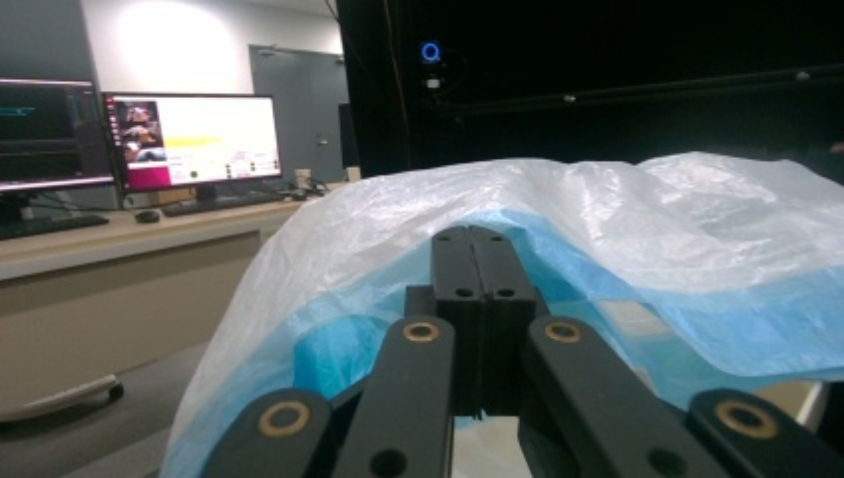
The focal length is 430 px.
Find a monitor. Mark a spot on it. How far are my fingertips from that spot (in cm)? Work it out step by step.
Where the fingertips would meet: pixel (460, 267), depth ~ 11.4 cm
Monitor: pixel (194, 142), depth ~ 163.2 cm
Forward = object depth - fingertip depth = 163.2 - 11.4 = 151.8 cm
Right of the fingertips ~ -87.8 cm
Down from the fingertips ~ -37.2 cm
Straight-line distance = sqrt(forward**2 + right**2 + down**2) = sqrt(151.8**2 + (-87.8)**2 + (-37.2)**2) = 179.3 cm
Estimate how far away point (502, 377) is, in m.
0.085
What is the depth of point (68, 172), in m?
1.410
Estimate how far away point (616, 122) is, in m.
1.138
